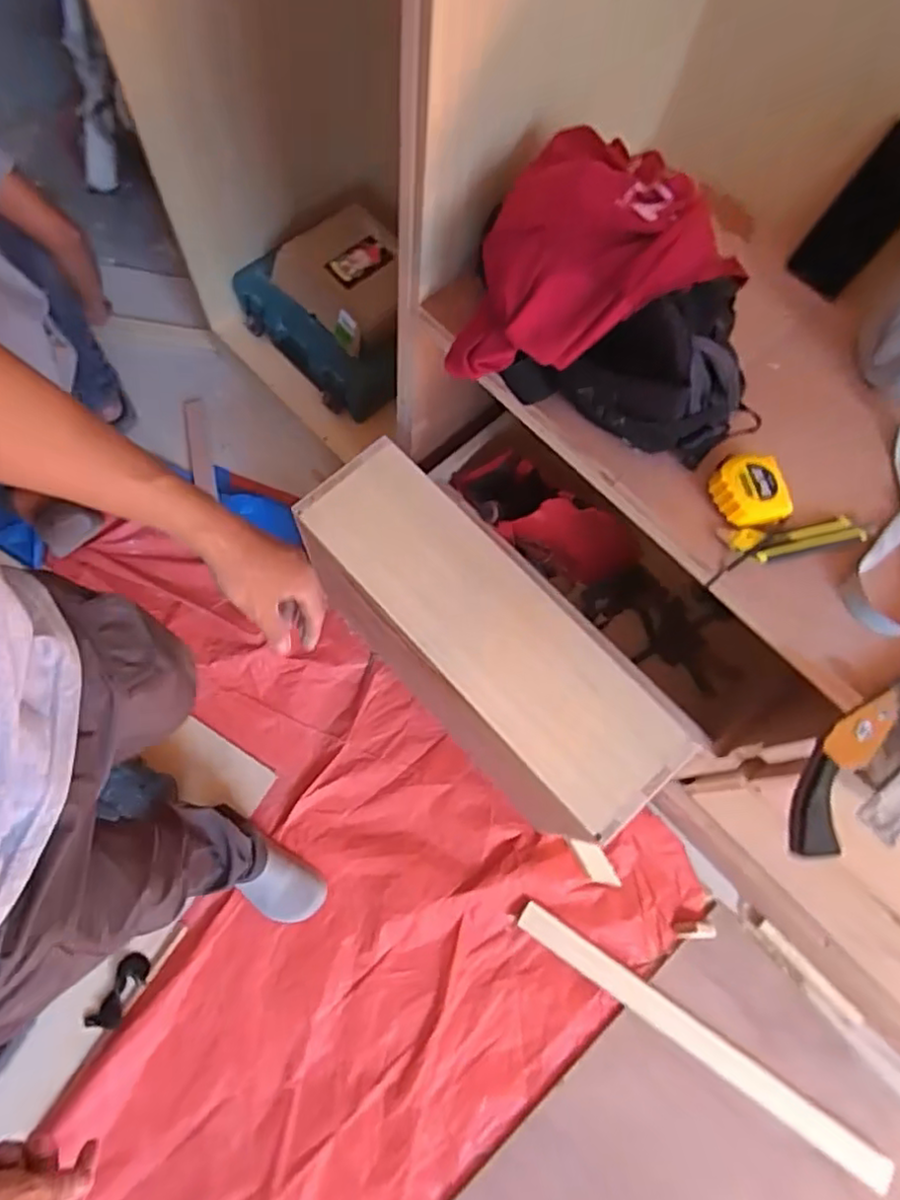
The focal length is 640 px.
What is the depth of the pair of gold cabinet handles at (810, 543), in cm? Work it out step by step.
Edge pixels: (753, 551), (864, 527)
Actual size ≈ 11.7 cm
Apparent size = √((864 - 753)² + (551 - 527)²) = 114 px
Distance = focal length × actual size / apparent size = 640 × 11.7 / 114 = 65.7 cm
